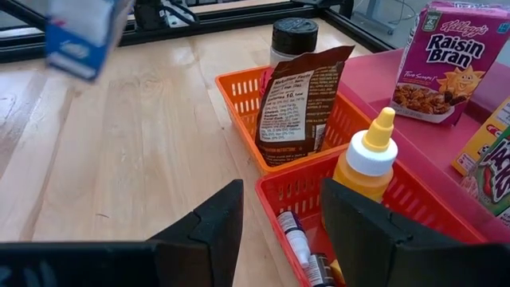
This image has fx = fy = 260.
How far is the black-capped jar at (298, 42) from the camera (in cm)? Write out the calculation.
Real size ≈ 4.3 cm
Edges: (272, 42), (316, 42)
Size in the image = 316 - 272 = 44 px
Distance = focal length * real size / size in the image = 260 * 4.3 / 44 = 25.4 cm
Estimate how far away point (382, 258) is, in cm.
6.3
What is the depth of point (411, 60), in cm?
27.7
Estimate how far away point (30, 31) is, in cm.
49.7
